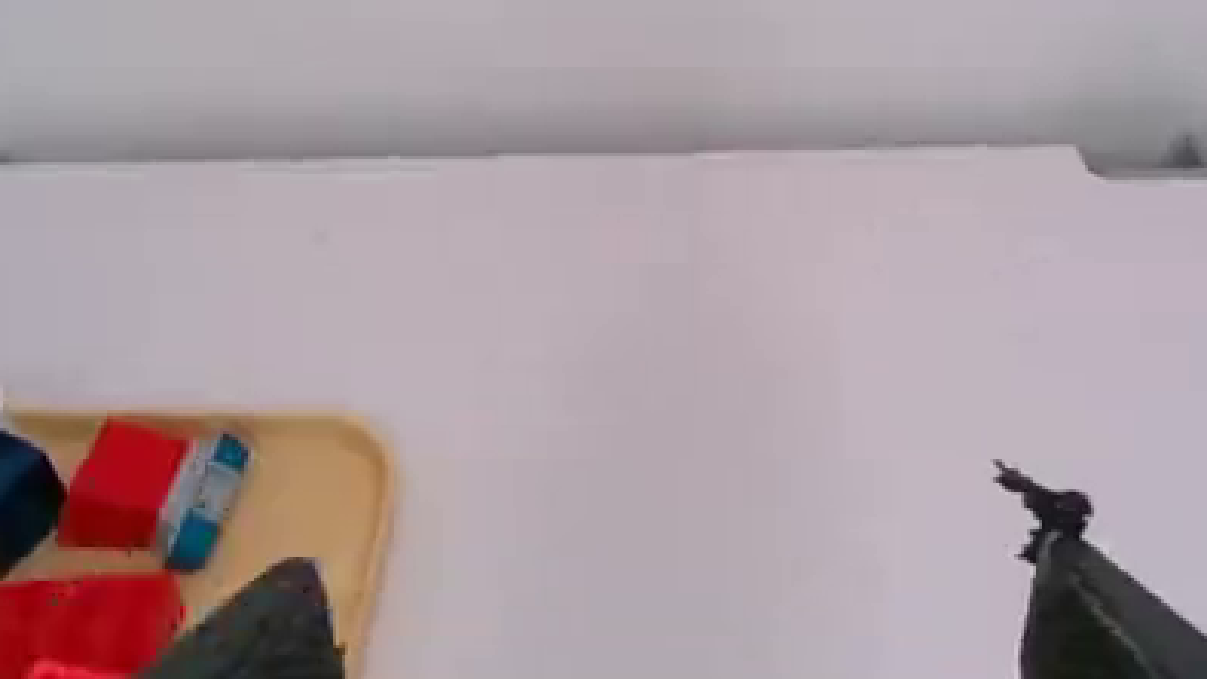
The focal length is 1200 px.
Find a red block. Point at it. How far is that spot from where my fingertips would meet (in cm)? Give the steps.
Where the fingertips would meet: at (677, 610), depth ≈ 9.5 cm
Red block: at (117, 487), depth ≈ 38.5 cm
Forward = object depth - fingertip depth = 38.5 - 9.5 = 29.0 cm
Right of the fingertips ≈ -18.0 cm
Down from the fingertips ≈ 6.6 cm
Straight-line distance = sqrt(forward^2 + right^2 + down^2) = sqrt(29.0^2 + (-18.0)^2 + 6.6^2) = 34.8 cm
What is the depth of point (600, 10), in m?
0.574
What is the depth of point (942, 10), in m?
0.581
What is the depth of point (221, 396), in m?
0.456
